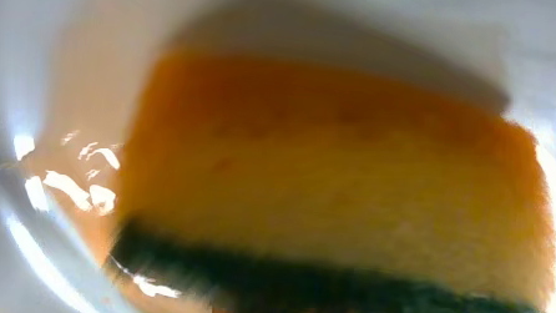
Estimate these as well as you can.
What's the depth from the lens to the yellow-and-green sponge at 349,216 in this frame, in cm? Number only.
7.0
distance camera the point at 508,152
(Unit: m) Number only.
0.078
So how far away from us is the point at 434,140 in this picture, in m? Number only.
0.076
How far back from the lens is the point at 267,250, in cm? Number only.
6.9
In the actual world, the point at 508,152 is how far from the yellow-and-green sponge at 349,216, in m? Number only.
0.035
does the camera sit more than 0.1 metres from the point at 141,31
No
